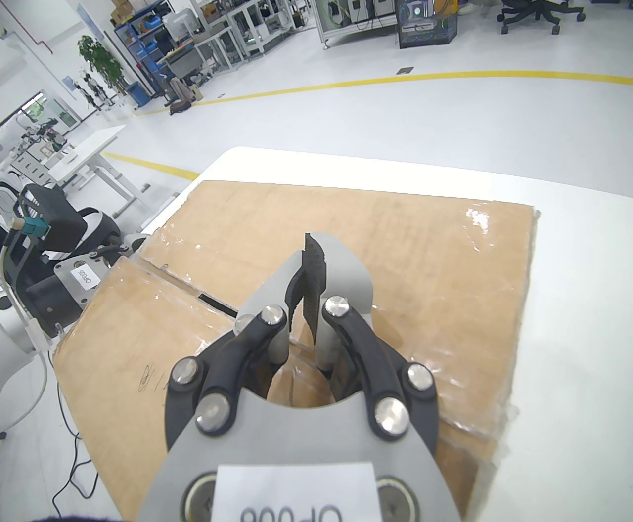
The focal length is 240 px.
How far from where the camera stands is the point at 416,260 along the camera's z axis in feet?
0.426

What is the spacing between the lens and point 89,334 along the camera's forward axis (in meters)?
0.193

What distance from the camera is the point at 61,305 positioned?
0.229 metres

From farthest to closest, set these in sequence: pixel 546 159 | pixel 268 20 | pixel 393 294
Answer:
1. pixel 268 20
2. pixel 546 159
3. pixel 393 294

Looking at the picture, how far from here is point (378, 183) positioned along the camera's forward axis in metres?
0.405

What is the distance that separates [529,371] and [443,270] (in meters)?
0.186

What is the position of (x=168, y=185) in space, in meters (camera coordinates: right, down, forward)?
(-1.305, -0.637, 2.231)

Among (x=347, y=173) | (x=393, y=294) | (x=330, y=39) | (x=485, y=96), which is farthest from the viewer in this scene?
(x=330, y=39)

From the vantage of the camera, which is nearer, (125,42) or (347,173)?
(347,173)

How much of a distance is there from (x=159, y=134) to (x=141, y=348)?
4.210 metres

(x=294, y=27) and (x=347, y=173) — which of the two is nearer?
(x=347, y=173)

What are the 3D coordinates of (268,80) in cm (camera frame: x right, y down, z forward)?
(-49.8, -223.1, 300.5)

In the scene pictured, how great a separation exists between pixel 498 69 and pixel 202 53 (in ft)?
16.068

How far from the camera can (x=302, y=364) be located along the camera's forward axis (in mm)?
120

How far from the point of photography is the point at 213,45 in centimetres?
409.7

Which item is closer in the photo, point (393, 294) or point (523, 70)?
point (393, 294)

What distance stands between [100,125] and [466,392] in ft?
22.192

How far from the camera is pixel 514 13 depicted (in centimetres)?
170.1

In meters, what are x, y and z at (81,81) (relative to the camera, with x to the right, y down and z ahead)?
(-4.706, -3.596, 4.555)

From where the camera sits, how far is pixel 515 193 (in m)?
0.301

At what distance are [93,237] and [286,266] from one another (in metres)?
2.229

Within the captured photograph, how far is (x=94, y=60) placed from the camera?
4.194m

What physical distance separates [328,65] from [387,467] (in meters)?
3.346
